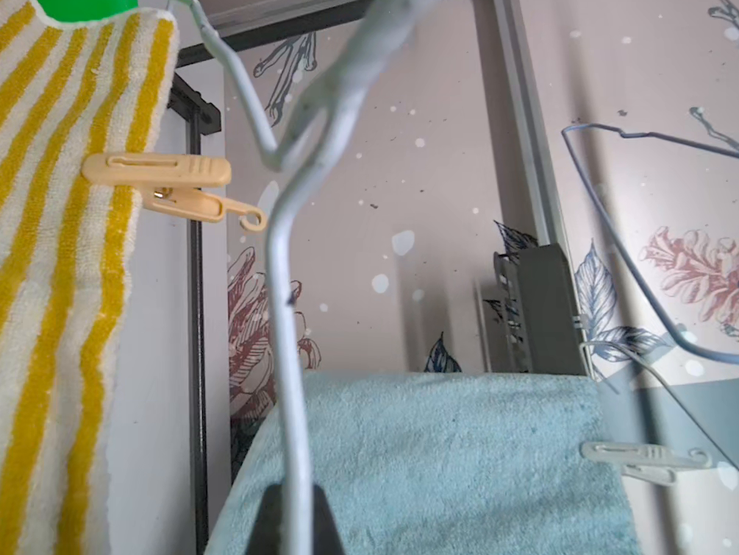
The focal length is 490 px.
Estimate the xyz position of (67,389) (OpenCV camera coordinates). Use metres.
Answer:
(-0.097, 0.033, 0.148)

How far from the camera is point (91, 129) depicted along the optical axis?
184 millimetres

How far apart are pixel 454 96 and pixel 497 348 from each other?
0.322 meters

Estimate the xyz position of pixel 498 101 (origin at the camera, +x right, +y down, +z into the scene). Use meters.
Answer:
(0.169, -0.226, 0.691)

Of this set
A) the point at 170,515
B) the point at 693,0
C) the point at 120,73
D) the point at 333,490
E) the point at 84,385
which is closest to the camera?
the point at 84,385

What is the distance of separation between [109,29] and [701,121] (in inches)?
27.33

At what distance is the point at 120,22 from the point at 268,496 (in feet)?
0.725

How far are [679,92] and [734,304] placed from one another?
0.808 ft

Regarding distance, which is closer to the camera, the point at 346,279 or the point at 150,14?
the point at 150,14

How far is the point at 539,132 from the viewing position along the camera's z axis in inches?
24.64

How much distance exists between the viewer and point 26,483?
135 millimetres

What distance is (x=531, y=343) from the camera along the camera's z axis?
0.492 m

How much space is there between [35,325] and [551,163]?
0.596 m

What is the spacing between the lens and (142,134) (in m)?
0.189

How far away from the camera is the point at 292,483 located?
0.279ft

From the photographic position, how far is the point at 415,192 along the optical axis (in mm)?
693

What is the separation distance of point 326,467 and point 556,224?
1.210ft

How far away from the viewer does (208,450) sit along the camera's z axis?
0.551 meters

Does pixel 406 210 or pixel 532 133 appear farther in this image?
pixel 406 210

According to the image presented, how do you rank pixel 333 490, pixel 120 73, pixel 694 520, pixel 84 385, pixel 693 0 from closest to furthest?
pixel 84 385, pixel 120 73, pixel 333 490, pixel 694 520, pixel 693 0

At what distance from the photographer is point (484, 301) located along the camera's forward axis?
2.185 ft

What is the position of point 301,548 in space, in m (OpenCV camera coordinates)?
(-0.011, 0.038, 0.078)
